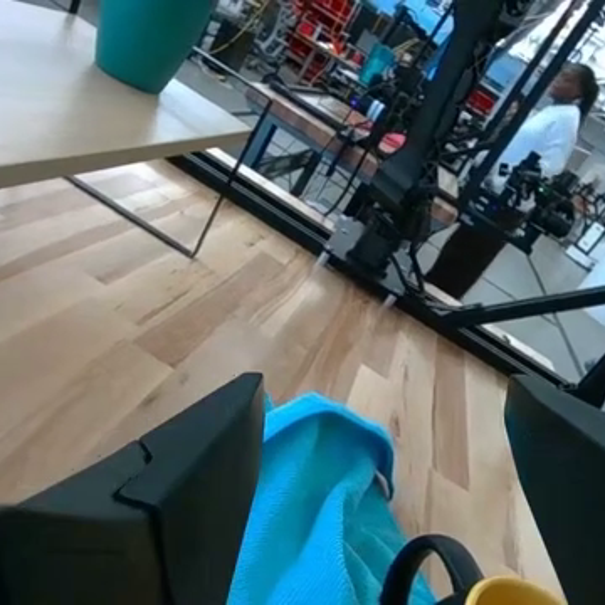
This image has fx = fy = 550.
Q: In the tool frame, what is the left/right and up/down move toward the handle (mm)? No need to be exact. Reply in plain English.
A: Getting the TCP in line with the handle takes 45 millimetres right and 149 millimetres down.
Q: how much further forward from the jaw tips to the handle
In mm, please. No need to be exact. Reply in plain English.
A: Only counting the approach direction, the handle is forward of the fingertip plane by 101 millimetres.
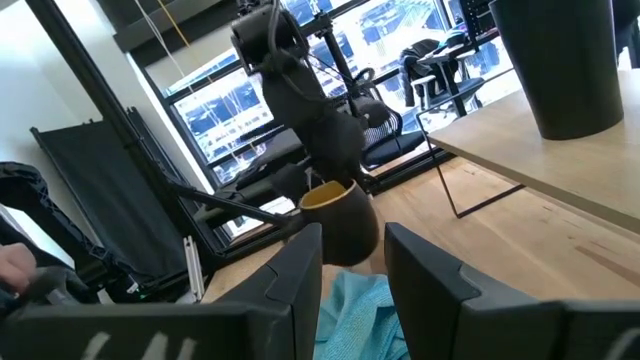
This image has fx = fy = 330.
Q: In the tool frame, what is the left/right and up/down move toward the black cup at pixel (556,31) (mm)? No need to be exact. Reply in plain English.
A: Getting the TCP in line with the black cup at pixel (556,31) takes 161 millimetres right and 76 millimetres up.
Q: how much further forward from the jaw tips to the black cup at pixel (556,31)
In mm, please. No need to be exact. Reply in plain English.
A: Only counting the approach direction, the black cup at pixel (556,31) is forward of the fingertip plane by 169 millimetres.
